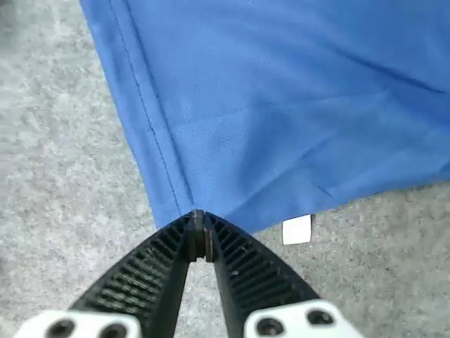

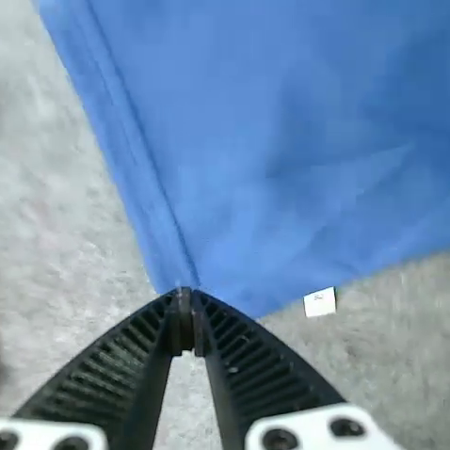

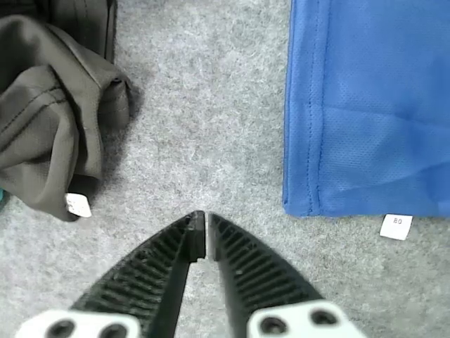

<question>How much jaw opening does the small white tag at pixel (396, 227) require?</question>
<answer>about 0.016m</answer>
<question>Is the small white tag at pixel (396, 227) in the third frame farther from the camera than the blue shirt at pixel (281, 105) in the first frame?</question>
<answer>yes</answer>
